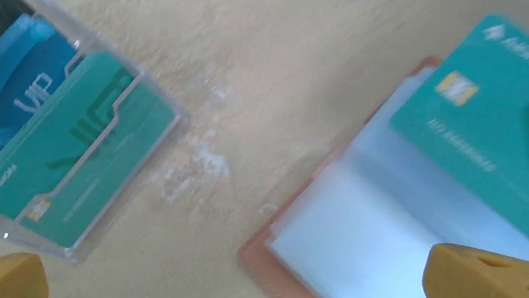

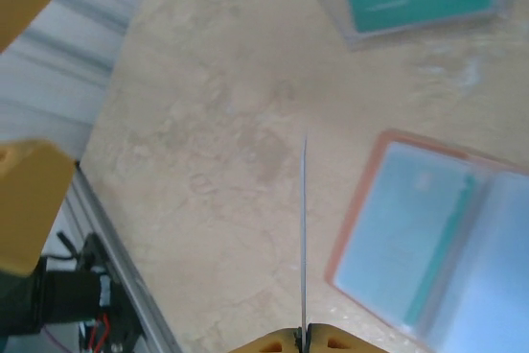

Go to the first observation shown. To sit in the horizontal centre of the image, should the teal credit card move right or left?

Right

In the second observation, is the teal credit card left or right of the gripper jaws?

Right

